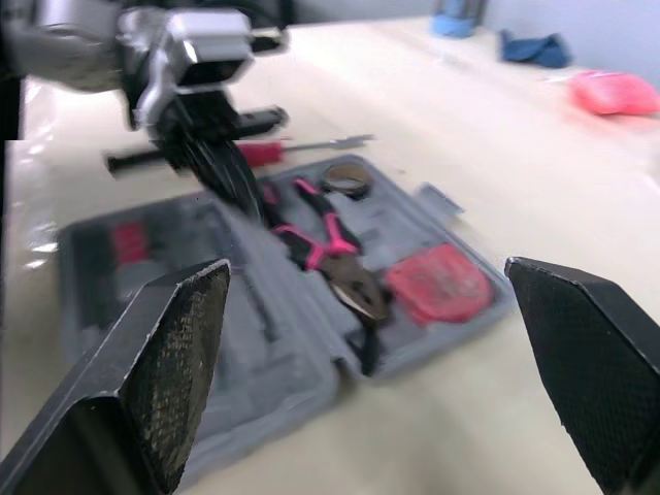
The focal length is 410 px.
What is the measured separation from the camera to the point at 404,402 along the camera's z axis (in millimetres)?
205

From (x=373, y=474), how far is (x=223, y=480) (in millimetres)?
67

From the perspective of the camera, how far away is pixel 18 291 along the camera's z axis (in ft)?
0.842

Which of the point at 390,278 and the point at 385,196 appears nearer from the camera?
the point at 390,278

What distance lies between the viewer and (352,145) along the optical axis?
0.406 metres

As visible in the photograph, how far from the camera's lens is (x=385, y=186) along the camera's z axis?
1.091 ft

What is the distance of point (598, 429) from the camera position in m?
0.068

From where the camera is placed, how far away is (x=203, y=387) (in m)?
0.081

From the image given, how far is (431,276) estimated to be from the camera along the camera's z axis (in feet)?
0.830

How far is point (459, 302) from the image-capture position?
23.8 centimetres

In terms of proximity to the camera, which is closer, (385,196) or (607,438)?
(607,438)

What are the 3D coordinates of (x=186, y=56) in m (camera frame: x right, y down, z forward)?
(-0.087, -0.113, 0.234)

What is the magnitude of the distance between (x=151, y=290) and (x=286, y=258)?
19.1 cm

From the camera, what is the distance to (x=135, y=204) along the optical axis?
0.324m

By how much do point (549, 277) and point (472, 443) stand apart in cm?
14.1

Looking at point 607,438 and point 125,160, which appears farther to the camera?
point 125,160

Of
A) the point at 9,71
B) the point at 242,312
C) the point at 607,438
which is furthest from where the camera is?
the point at 9,71

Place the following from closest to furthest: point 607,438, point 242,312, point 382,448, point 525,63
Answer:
point 607,438
point 382,448
point 242,312
point 525,63

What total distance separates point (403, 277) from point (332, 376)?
0.266 ft

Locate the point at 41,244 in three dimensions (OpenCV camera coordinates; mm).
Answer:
(-213, -3, 289)

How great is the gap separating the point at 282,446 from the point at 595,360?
15.6cm

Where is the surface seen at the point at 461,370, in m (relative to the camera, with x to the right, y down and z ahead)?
(0.069, 0.066, 0.220)

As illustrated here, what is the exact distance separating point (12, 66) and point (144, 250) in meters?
0.157
